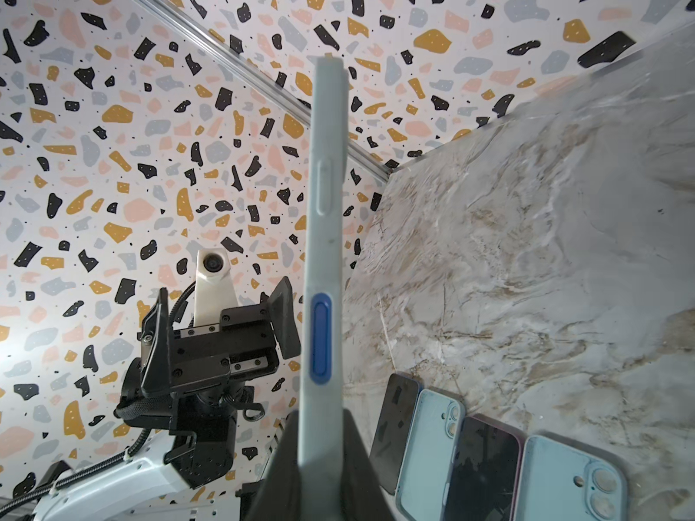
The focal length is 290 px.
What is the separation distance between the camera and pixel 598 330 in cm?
31.8

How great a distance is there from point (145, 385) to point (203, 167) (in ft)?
2.03

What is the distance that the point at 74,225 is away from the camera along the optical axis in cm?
59.2

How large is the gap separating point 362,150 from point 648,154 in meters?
0.62

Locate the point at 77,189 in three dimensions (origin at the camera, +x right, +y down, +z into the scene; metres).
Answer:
(-0.602, -0.148, 0.596)

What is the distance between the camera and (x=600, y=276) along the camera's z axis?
13.26 inches

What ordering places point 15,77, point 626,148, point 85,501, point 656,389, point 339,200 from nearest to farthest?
point 339,200 → point 656,389 → point 85,501 → point 626,148 → point 15,77

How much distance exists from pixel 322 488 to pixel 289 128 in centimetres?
85.1

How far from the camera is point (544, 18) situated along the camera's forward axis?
0.44 m

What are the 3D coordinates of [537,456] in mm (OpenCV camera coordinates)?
(186, 181, 311)

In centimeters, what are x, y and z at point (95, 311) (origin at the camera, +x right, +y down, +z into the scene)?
(-56.4, 10.7, 60.4)

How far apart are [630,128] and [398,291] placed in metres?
0.39

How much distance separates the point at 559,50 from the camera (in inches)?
18.65

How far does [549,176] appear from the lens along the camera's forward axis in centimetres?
44.0

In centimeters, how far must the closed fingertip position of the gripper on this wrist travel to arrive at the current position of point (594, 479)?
30.9

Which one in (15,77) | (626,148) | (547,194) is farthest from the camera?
(15,77)

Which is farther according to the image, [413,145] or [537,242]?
[413,145]

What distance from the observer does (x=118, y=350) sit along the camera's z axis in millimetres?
621

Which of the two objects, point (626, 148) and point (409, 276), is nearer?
point (626, 148)

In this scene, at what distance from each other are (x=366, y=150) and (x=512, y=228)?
52.6 centimetres

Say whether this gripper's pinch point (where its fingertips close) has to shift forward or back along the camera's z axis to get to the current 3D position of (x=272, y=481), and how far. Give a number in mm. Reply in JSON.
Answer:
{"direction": "back", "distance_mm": 30}

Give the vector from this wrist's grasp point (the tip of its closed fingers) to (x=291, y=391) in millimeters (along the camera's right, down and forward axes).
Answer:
(-146, 284, 696)

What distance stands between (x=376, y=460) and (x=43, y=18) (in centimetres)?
105.3

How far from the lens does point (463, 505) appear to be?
1.106 feet

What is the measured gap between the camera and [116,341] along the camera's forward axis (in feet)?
2.03

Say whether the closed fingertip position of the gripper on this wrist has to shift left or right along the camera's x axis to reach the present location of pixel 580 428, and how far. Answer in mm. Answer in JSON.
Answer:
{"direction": "right", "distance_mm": 225}

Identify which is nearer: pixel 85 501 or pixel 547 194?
pixel 85 501
